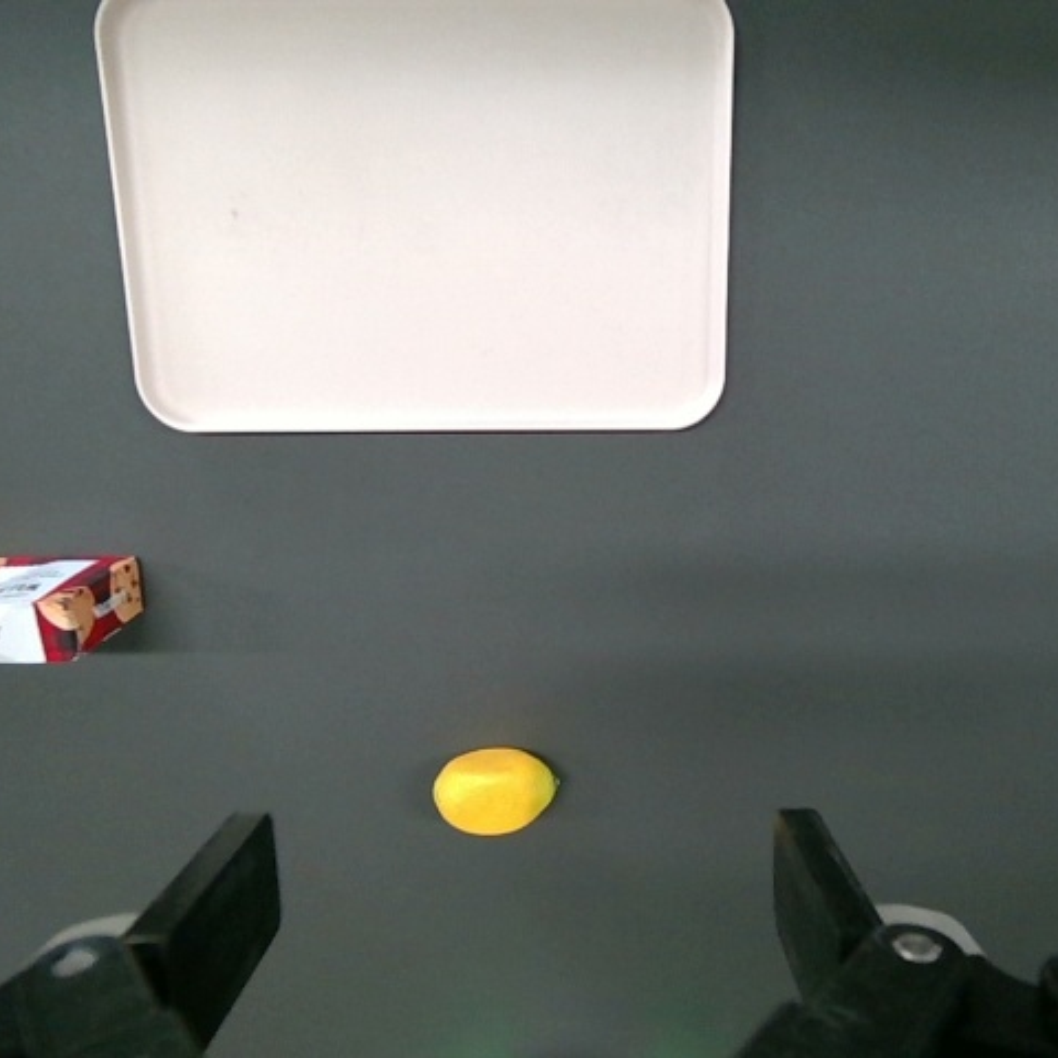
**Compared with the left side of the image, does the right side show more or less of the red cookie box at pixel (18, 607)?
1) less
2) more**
1

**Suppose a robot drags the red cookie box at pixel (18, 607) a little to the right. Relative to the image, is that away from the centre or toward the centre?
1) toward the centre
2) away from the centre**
1

